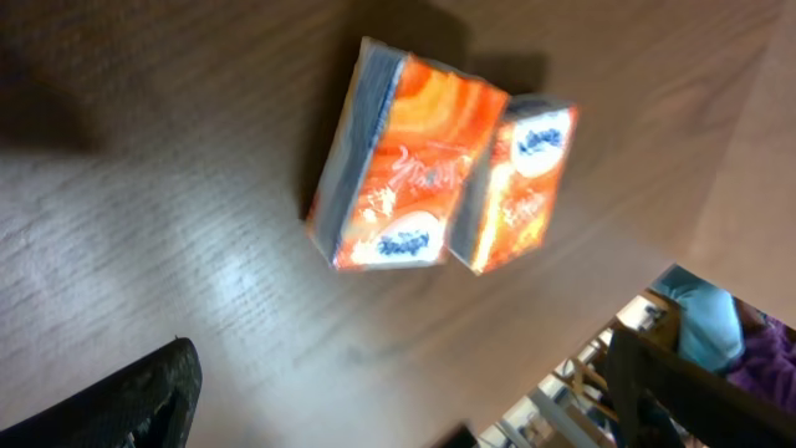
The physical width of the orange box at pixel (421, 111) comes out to 50mm.
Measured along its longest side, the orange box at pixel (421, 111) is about 73mm.
